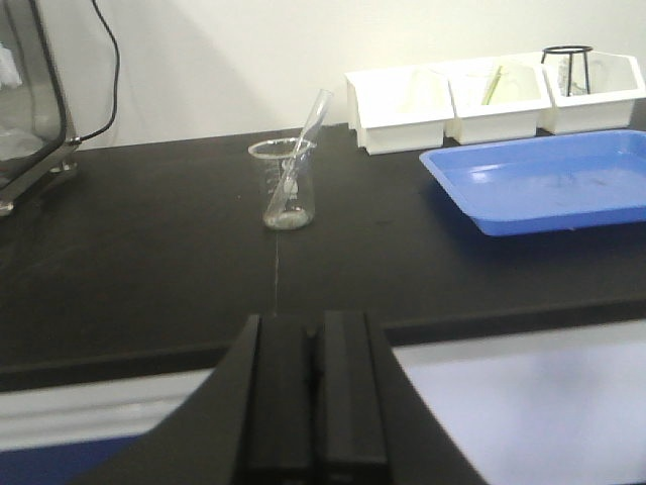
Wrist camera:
- the point at column 19, row 300 vs the point at column 236, row 176 closest: The point at column 19, row 300
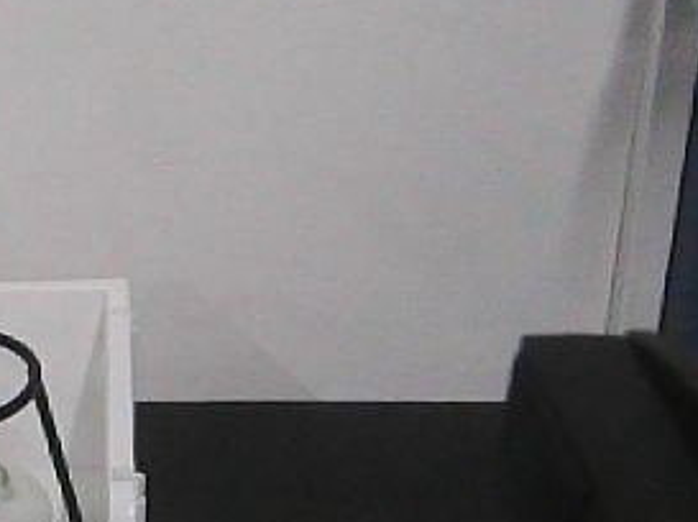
- the point at column 689, row 336 vs the point at column 54, row 349 closest: The point at column 54, row 349
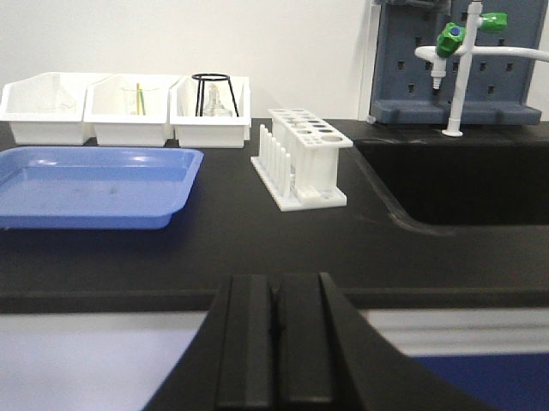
- the point at column 100, row 179 vs the point at column 518, row 61 closest: The point at column 100, row 179
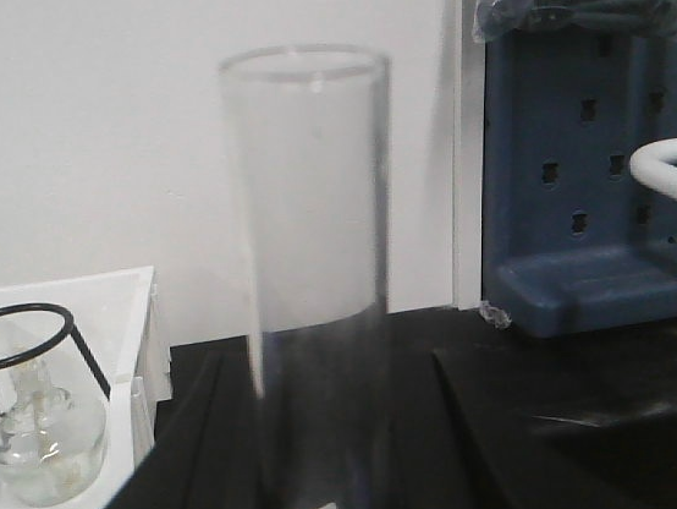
- the point at column 328, row 169 vs the point at column 475, row 349 closest: The point at column 328, row 169
